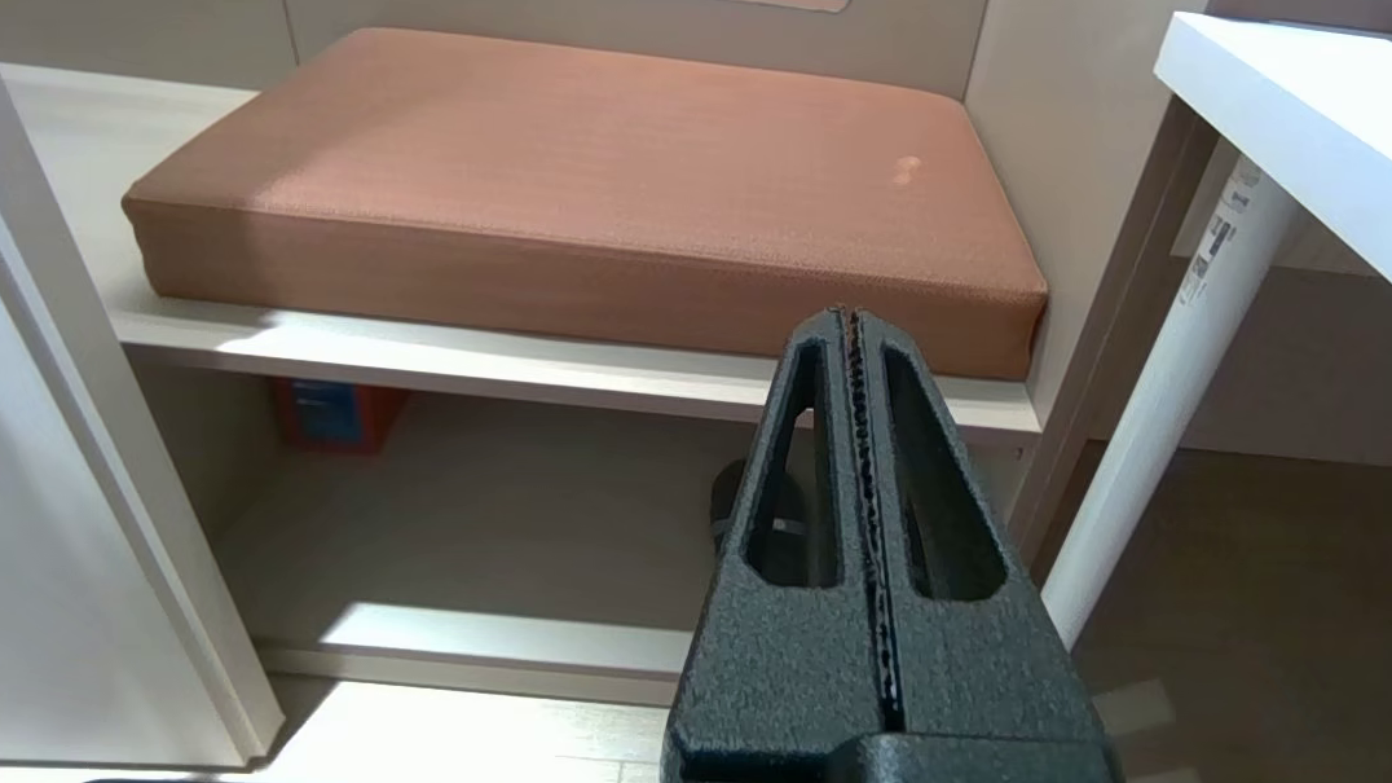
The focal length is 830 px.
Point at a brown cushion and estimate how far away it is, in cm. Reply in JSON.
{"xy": [466, 180], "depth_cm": 62.2}
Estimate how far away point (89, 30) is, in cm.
89.8
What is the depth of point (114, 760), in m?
0.718
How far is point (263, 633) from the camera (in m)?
0.787
